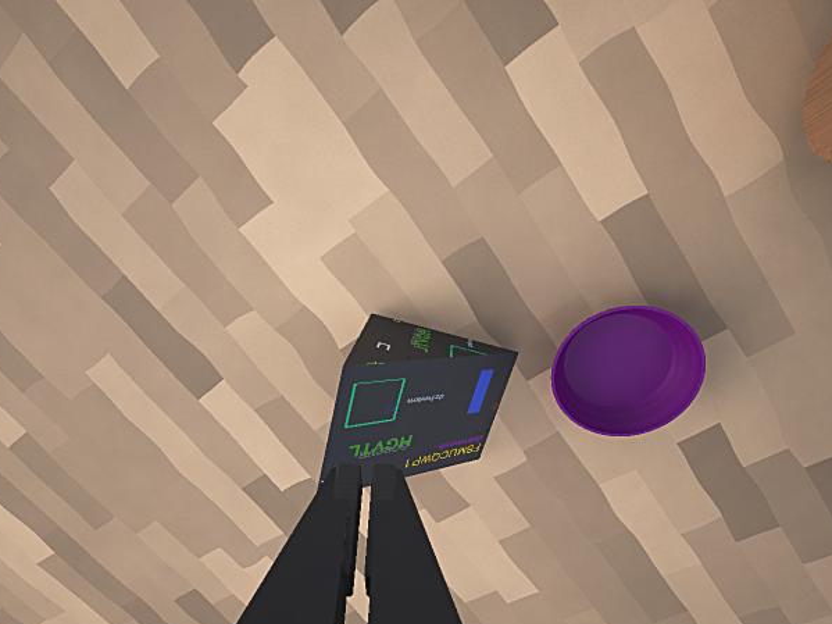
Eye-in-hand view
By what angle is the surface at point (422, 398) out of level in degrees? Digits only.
39

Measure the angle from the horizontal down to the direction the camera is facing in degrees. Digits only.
70

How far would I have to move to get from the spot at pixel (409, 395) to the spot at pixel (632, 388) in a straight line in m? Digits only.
0.09

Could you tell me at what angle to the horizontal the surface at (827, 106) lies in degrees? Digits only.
90

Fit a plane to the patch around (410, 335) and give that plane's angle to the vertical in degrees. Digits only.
0

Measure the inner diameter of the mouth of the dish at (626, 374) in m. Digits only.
0.05

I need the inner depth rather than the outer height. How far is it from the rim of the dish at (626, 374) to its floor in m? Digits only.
0.01

